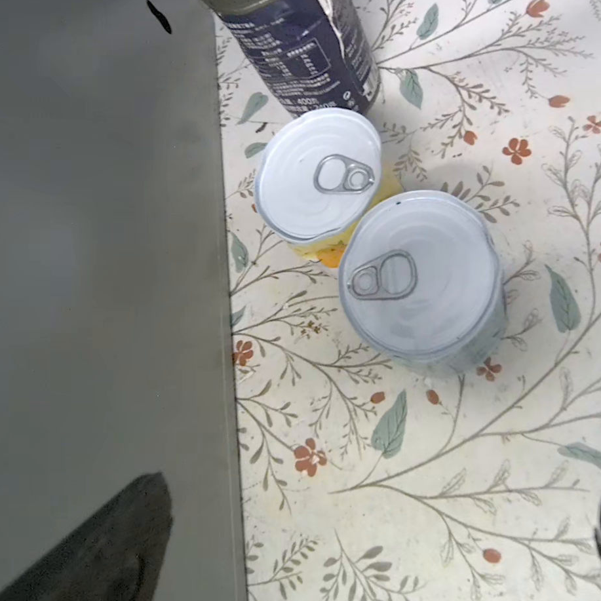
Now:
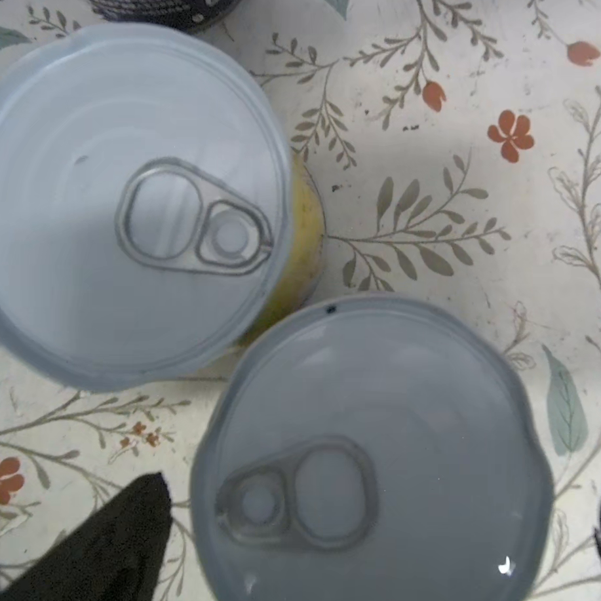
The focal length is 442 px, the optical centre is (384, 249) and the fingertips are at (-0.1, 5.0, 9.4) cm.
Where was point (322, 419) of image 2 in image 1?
[392, 244]
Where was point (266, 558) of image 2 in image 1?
[371, 304]
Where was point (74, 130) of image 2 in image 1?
[299, 150]
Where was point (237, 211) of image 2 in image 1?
[360, 169]
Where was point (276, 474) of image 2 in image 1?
[373, 268]
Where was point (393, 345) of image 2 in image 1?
[422, 210]
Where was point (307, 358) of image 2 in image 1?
[385, 219]
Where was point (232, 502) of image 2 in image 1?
[355, 282]
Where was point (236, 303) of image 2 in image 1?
[358, 204]
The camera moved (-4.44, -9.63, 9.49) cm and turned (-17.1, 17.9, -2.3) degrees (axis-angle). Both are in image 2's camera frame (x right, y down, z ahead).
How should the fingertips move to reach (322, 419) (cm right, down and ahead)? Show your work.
Same point in image 1: (392, 244)
Lens distortion: small
Corrected for the turn = (392, 244) rotated by (17.1, -17.9, 2.3) degrees = (249, 100)
Disparity in y = 100 - 419 = -319 px
Pixels from centre = 100 - 249 = -149 px
Depth = (focal length * move down - pixels from centre * move ahead) / disparity = (442 * (-9.63) - (-149) * 9.49) / (-319) = (-4256.46 - (-1414.01)) / (-319) = -2842.45 / (-319) = 8.9 cm
Right of the camera ≈ -1.3 cm
Down from the camera ≈ 3.2 cm
From the fingertips = (right, down, depth) - fingertips = (-1.3, 3.2, 8.9) - (-0.1, 5.0, 9.4) = (-1.2, -1.8, -0.5) cm
Would closing now pinch that exact spot? no
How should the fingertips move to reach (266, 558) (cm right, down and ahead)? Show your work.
Same point in image 1: (371, 304)
Lens distortion: small
Corrected for the turn = (371, 304) rotated by (17.1, -17.9, 2.3) degrees = (225, 166)
Disparity in y = 166 - 558 = -392 px
Pixels from centre = 166 - 249 = -83 px
Depth = (focal length * move down - pixels from centre * move ahead) / disparity = (442 * (-9.63) - (-83) * 9.49) / (-392) = (-4256.46 - (-787.67)) / (-392) = -3468.79 / (-392) = 8.8 cm
Right of the camera ≈ -2.4 cm
Down from the camera ≈ 5.8 cm
From the fingertips = (right, down, depth) - fingertips = (-2.4, 5.8, 8.8) - (-0.1, 5.0, 9.4) = (-2.3, 0.8, -0.6) cm
Would closing now pinch that exact spot? maybe
